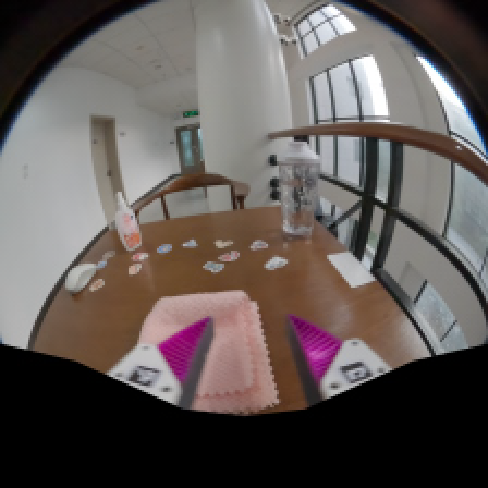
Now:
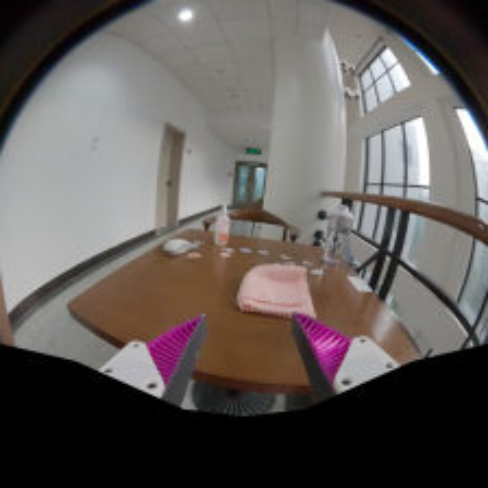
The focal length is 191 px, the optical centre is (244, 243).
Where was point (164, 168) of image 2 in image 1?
[101, 160]
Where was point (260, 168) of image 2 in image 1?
[201, 128]
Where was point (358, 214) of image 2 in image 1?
[314, 152]
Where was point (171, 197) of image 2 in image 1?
[114, 186]
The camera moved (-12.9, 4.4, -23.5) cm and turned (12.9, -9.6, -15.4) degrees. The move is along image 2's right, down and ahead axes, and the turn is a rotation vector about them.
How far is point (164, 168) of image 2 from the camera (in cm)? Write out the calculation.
Same point in image 1: (101, 160)
Lens distortion: too large to triangulate
Depth by eye ≈ 347.6 cm
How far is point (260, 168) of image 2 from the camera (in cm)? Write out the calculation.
Same point in image 1: (201, 128)
Lens distortion: too large to triangulate
Depth by eye ≈ 721.8 cm
